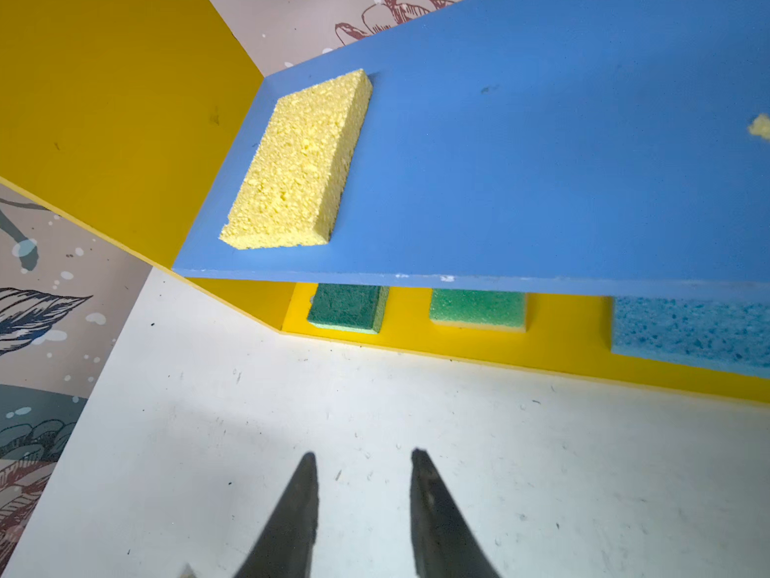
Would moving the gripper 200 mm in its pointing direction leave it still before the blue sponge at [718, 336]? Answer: nope
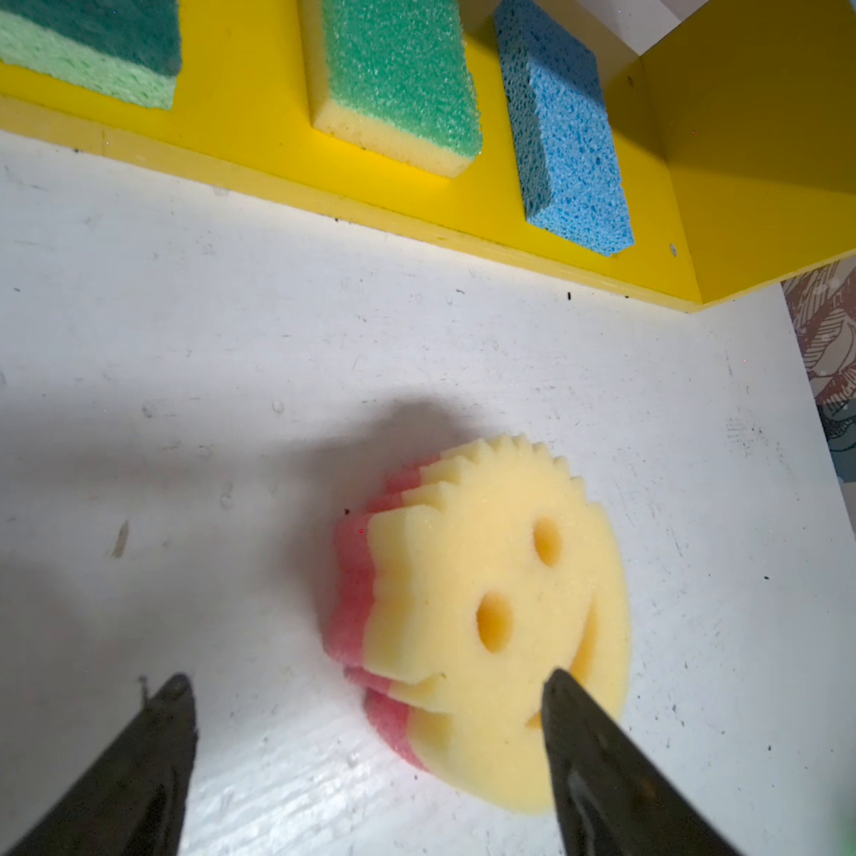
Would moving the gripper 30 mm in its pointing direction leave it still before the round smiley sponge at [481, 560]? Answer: yep
